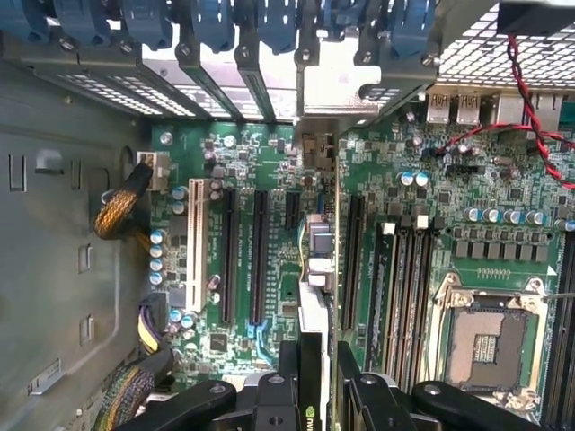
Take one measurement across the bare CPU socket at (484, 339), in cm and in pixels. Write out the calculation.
Physical span ≈ 7.7 cm
Edge pixels: (431, 334), (543, 345)
Span in pixels = sqrt((543 - 431)^2 + (345 - 334)^2) = 113 px
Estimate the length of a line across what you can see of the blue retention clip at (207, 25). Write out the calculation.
Physical span ≈ 1.2 cm
Edge pixels: (194, 27), (233, 24)
Span in pixels = sqrt((233 - 194)^2 + (27 - 24)^2) = 39 px
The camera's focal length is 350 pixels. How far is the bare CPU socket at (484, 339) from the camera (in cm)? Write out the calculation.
Distance from the camera = focal length * physical span / span in pixels = 350 * 7.7 / 113 = 23.8 cm
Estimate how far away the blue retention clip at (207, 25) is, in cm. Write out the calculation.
Distance from the camera = focal length * physical span / span in pixels = 350 * 1.2 / 39 = 10.8 cm
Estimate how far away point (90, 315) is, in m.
0.186
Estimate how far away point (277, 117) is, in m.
0.213
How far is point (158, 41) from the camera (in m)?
0.111
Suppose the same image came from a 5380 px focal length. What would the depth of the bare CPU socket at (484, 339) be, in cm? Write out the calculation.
Distance from the camera = focal length * physical span / span in pixels = 5380 * 7.7 / 113 = 366.6 cm
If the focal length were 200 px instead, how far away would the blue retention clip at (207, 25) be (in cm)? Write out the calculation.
Distance from the camera = focal length * physical span / span in pixels = 200 * 1.2 / 39 = 6.2 cm
